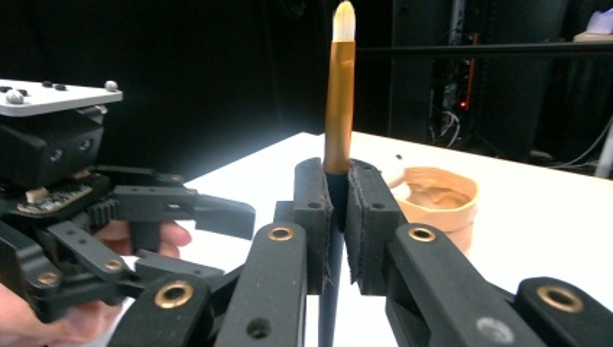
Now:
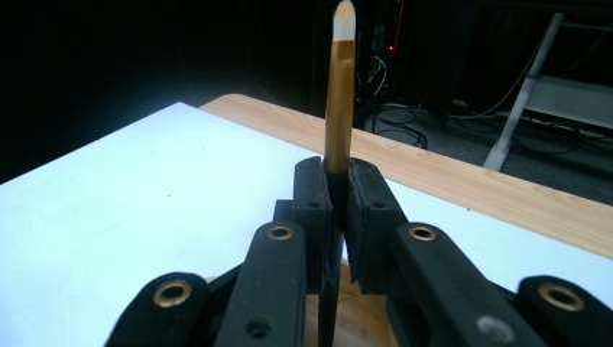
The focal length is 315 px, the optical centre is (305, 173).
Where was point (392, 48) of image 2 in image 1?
[464, 104]
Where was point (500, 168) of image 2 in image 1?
hidden
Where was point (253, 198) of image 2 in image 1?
hidden
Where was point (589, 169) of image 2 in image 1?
out of view
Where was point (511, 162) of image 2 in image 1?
hidden
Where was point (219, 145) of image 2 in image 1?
hidden
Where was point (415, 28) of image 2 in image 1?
[486, 85]
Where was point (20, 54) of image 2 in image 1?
[179, 112]
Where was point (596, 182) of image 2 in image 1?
out of view
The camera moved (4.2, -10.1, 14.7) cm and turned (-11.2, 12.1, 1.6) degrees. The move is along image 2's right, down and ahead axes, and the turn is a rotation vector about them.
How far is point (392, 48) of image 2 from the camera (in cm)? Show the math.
Same point in image 1: (464, 104)
Lens distortion: small
Corrected for the turn = (464, 104) rotated by (11.2, -12.1, -1.6) degrees = (392, 41)
Shift in y = 41 - 48 = -7 px, too small to triangulate
Estimated depth ≈ 178.4 cm
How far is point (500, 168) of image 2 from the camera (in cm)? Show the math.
Same point in image 1: hidden, so can't triangulate
Estimated depth ≈ 144.7 cm
